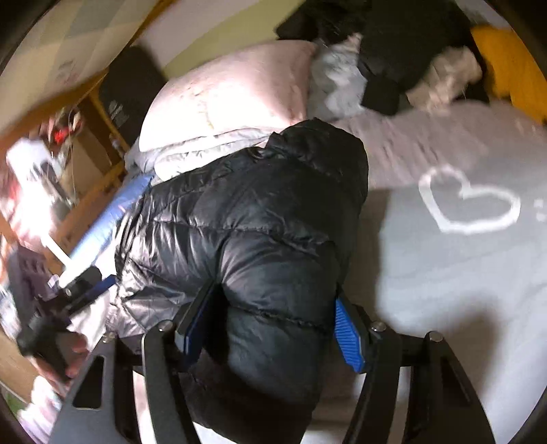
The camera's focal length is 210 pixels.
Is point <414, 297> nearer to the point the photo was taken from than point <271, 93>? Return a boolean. True
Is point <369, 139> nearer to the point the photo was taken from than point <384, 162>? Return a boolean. False
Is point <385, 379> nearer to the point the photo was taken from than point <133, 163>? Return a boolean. True
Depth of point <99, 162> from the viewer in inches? 38 inches from the camera.
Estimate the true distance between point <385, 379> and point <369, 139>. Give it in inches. It's about 15 inches.
